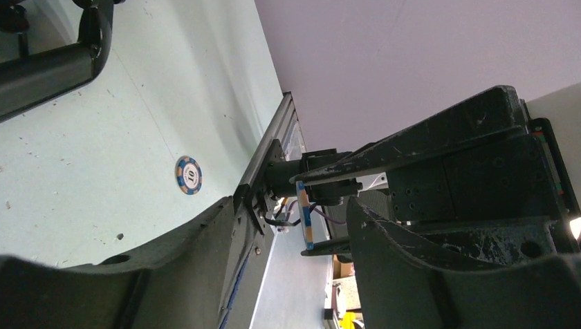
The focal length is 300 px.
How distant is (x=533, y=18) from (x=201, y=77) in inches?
25.62

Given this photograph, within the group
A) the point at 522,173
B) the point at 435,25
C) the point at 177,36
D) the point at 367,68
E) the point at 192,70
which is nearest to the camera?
the point at 522,173

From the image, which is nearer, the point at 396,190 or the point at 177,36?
the point at 396,190

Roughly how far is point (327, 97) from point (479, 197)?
0.621 meters

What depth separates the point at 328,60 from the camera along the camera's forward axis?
27.30 inches

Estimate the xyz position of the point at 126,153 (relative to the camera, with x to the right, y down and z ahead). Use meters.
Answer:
(-0.134, -0.009, 0.242)

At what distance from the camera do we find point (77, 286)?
44 millimetres

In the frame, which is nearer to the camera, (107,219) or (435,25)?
(107,219)

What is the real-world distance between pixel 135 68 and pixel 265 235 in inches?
12.26

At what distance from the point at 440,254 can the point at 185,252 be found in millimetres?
66

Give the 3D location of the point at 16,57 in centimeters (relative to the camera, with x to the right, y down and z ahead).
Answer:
(-14.9, -5.8, 16.1)

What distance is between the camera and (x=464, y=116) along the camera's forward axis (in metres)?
0.146

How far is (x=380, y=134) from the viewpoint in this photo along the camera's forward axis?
30.73 inches

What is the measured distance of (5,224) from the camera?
159 millimetres

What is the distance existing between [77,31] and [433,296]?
0.269 metres

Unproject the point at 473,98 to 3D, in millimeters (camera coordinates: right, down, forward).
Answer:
(89, -32, 143)

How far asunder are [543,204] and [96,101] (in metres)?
0.282

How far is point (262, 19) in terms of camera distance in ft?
2.158

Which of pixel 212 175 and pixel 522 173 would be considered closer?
pixel 522 173

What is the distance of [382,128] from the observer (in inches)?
30.41

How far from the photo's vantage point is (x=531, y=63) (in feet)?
2.038

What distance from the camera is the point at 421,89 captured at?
0.695m

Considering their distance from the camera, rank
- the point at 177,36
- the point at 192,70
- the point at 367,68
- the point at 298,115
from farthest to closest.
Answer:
the point at 298,115
the point at 367,68
the point at 192,70
the point at 177,36
